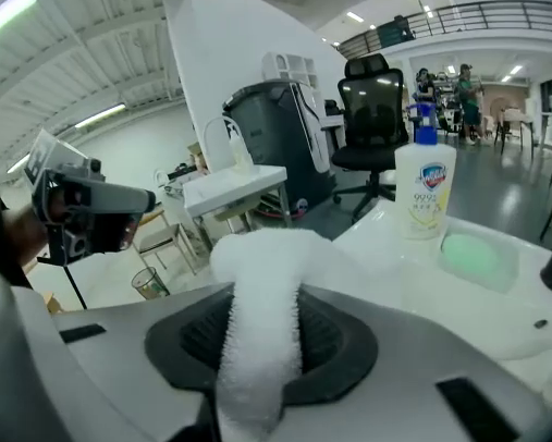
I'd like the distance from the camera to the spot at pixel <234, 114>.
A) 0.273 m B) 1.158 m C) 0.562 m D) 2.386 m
B
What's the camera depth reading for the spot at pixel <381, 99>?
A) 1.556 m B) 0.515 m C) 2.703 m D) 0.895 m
D
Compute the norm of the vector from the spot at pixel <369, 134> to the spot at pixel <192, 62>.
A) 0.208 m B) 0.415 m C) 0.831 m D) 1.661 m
D
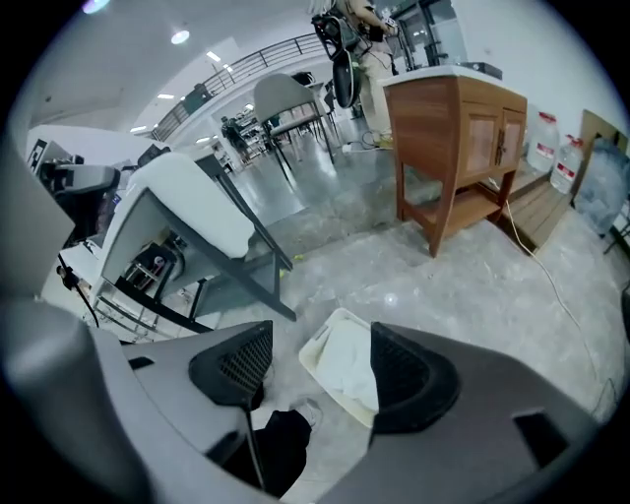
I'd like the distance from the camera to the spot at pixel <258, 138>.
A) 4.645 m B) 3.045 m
A
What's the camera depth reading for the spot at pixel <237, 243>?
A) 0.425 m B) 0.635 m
A
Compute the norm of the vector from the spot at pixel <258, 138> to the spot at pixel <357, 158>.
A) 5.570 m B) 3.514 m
A
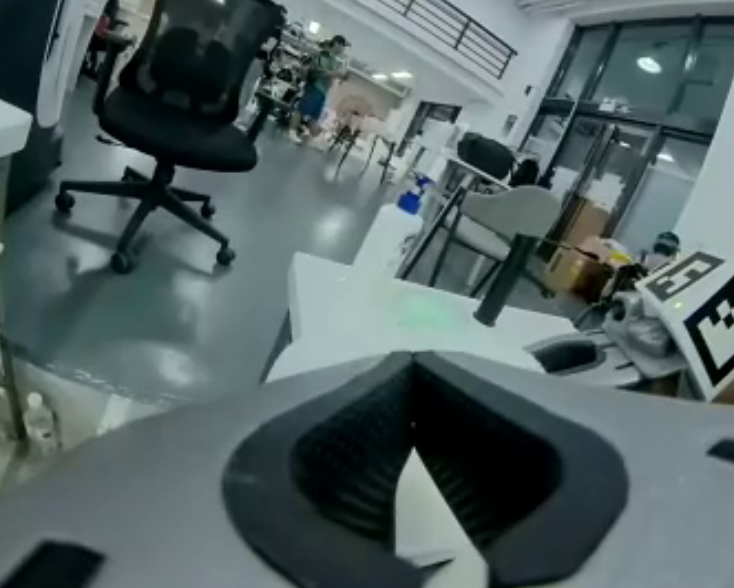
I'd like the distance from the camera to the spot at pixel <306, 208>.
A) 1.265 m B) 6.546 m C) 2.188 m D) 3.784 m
C
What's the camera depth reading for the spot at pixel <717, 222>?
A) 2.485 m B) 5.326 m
A
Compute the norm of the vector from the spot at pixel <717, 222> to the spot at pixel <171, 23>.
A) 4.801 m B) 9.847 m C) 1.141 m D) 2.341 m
A
